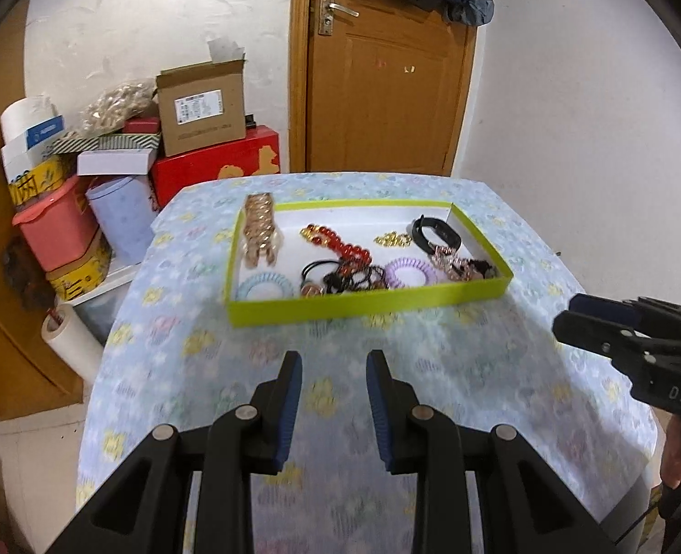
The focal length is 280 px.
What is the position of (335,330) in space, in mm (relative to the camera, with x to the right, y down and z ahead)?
(-4, 45, 233)

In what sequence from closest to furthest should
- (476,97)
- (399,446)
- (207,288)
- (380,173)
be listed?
(399,446) → (207,288) → (380,173) → (476,97)

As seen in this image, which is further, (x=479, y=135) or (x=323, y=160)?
(x=479, y=135)

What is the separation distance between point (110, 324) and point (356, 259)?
2.849 ft

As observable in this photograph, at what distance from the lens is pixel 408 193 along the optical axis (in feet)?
1.437

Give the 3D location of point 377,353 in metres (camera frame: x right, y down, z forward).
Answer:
(0.015, 0.032, 0.114)

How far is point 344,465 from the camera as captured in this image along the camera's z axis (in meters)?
0.152

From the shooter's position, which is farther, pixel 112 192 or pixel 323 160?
pixel 323 160

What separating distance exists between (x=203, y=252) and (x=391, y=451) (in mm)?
300

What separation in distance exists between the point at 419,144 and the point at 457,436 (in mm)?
1371

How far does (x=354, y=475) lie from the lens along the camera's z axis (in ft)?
0.482

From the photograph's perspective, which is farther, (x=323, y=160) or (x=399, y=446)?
(x=323, y=160)

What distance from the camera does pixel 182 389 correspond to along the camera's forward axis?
0.585 feet

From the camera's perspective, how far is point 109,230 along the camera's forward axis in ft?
1.872

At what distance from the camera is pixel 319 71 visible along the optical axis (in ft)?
2.562

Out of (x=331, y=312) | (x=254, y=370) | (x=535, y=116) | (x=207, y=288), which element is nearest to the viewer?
(x=254, y=370)

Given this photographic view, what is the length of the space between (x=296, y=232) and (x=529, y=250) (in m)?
0.336

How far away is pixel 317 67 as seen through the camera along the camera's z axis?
2.513ft

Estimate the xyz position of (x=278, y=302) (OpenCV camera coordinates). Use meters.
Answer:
(-0.047, 0.019, 0.212)

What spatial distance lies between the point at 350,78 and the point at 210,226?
2.801 ft

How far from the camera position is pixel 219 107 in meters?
0.625

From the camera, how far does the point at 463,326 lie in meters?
0.243

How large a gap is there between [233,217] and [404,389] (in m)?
0.336
